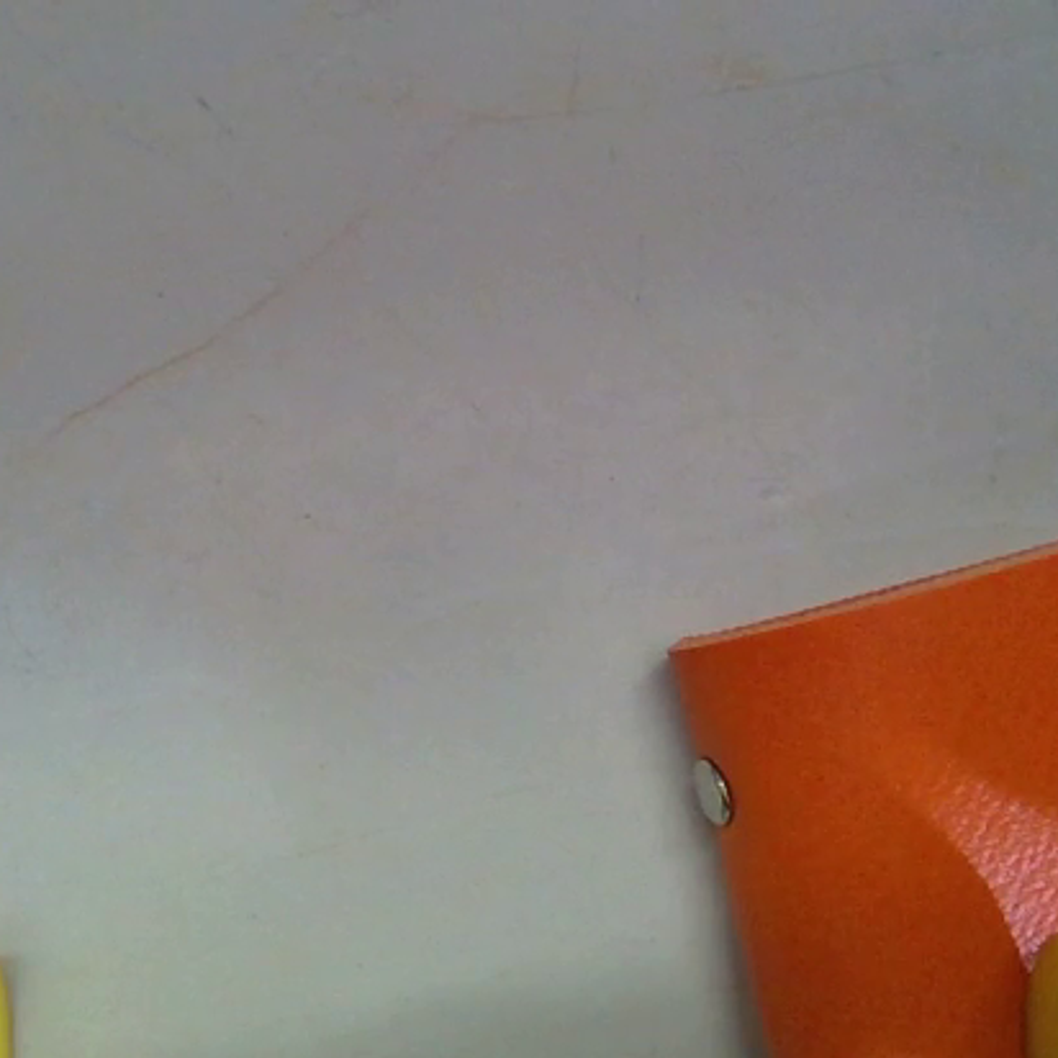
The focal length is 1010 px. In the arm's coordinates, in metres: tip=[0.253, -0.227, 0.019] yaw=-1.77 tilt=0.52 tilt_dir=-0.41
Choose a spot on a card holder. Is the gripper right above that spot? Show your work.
Card holder: at (1013, 848)
Going straight down, the gripper lands at: (507, 973)
Gap right in the picture ≈ 0.044 m
Gap up in the picture ≈ 0.013 m
Picture right, in the arm's axes = (cos(yaw), sin(yaw)) = (cos(-1.77), sin(-1.77)) = (-0.198, -0.980)
Picture up, in the arm's axes = (-sin(yaw), cos(yaw)) = (0.980, -0.198)
Move = gap right · picture right + gap up · picture up = 0.044 · (-0.198, -0.980) + 0.013 · (0.980, -0.198) = (0.004, -0.046) m
Target = tip + move = (0.253, -0.227) + (0.004, -0.046) = (0.257, -0.273) m
Distance to move = √(0.004² + (-0.046)²) = 0.046 m
Lined up (within 0.02 m)? 0.046 ≥ 0.02, so no
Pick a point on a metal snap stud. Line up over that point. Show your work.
Metal snap stud: at (715, 792)
Going straight down, the gripper lands at: (507, 973)
Gap right in the picture ≈ 0.019 m
Gap up in the picture ≈ 0.017 m
Picture right, in the arm's axes = (cos(yaw), sin(yaw)) = (cos(-1.77), sin(-1.77)) = (-0.198, -0.980)
Picture up, in the arm's axes = (-sin(yaw), cos(yaw)) = (0.980, -0.198)
Move = gap right · picture right + gap up · picture up = 0.019 · (-0.198, -0.980) + 0.017 · (0.980, -0.198) = (0.013, -0.022) m
Target = tip + move = (0.253, -0.227) + (0.013, -0.022) = (0.266, -0.249) m
Distance to move = √(0.013² + (-0.022)²) = 0.026 m
Lined up to begin with (within 0.02 m)? 0.026 ≥ 0.02, so no
